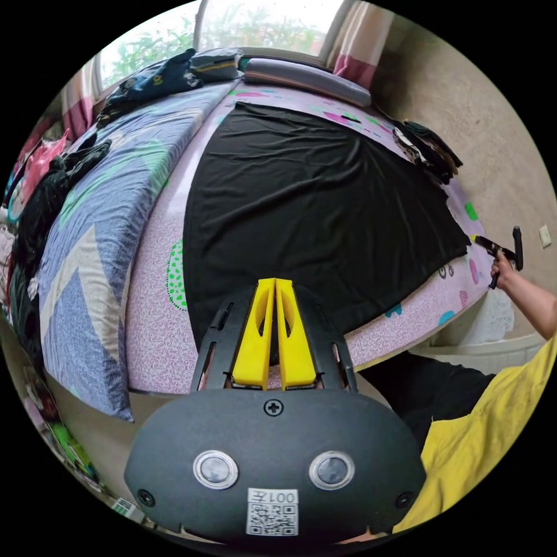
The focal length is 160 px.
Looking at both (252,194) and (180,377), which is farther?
(252,194)

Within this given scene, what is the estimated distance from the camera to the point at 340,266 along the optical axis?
0.907 ft

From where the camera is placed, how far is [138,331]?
0.617 feet

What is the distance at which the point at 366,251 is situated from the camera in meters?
0.30

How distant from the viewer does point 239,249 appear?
25.2cm

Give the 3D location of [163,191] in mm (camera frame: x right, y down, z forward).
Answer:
(-247, -193, 263)

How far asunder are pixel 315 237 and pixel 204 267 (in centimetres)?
19.5

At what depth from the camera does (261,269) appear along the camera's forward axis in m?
0.25

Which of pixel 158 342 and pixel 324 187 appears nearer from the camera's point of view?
pixel 158 342

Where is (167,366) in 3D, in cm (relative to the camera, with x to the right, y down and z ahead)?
(-16.2, 12.1, 18.4)

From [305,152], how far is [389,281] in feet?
1.31

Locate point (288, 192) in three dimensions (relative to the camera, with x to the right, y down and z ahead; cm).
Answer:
(1.6, -18.3, 30.8)

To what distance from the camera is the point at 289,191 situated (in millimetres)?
310

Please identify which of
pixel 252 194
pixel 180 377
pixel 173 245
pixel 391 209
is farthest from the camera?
pixel 391 209

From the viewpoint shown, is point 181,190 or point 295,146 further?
point 295,146

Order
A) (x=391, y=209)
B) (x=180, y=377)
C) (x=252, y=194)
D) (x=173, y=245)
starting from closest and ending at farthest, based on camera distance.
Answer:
1. (x=180, y=377)
2. (x=173, y=245)
3. (x=252, y=194)
4. (x=391, y=209)

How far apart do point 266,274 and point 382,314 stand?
223 mm

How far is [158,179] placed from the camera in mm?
230

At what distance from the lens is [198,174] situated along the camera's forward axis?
0.29 m

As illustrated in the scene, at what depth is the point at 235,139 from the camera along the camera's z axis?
0.34m

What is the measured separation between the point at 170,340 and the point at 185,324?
35 millimetres

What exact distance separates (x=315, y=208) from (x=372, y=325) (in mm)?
247

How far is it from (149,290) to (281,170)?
1.184 feet
